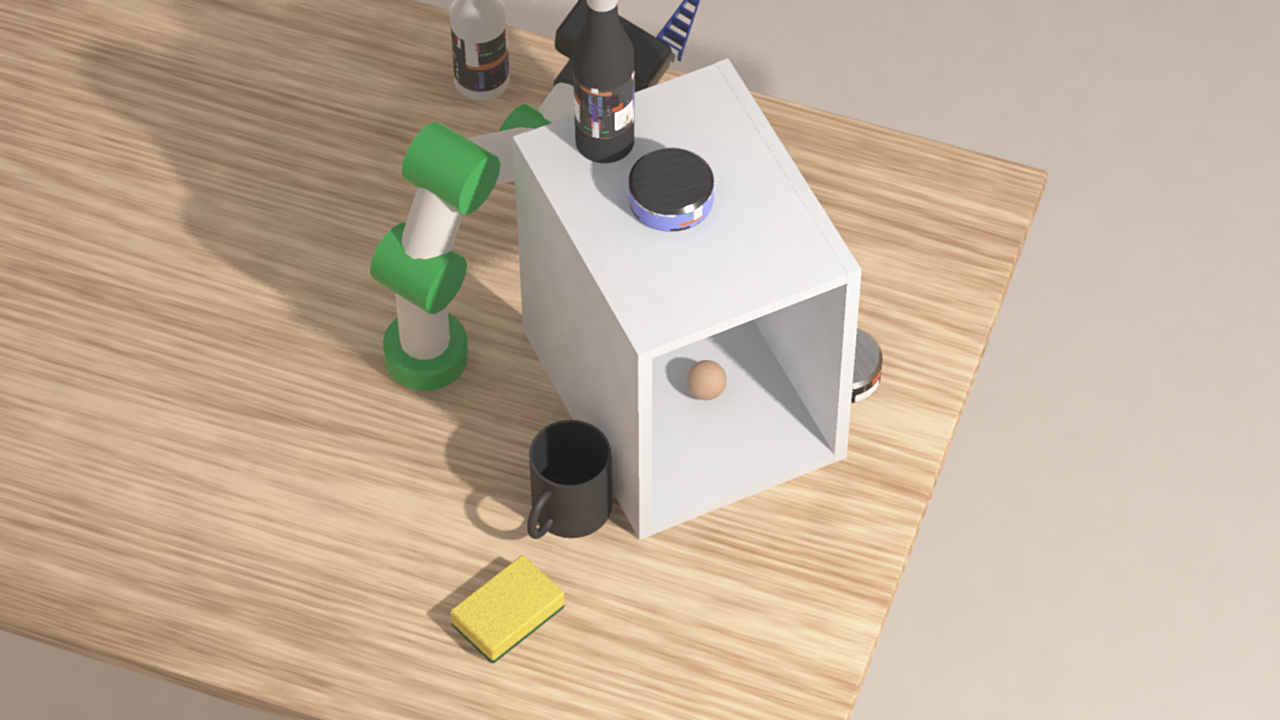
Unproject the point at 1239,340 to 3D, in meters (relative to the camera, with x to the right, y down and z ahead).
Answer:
(0.810, -0.026, 4.805)

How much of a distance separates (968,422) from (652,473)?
42.83 inches

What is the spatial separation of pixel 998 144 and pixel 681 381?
1.33 metres

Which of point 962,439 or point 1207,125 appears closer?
point 962,439

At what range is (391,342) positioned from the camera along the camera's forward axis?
12.474ft

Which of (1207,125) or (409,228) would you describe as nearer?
(409,228)

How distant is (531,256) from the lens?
12.120ft

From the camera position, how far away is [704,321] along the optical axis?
135.82 inches

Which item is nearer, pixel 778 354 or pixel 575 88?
pixel 575 88

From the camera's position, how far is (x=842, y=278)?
3.48 m

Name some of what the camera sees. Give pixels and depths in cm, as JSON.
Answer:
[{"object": "sponge", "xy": [507, 609], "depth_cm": 361.6}, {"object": "mug", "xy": [569, 480], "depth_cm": 373.6}]

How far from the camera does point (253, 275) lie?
389.8 cm

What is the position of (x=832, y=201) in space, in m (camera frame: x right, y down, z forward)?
(0.214, -0.176, 3.954)

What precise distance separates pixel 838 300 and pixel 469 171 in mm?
398

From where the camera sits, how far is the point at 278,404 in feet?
12.46

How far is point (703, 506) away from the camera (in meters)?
3.70

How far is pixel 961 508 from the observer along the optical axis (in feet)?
15.26

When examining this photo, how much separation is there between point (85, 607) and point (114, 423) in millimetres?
229
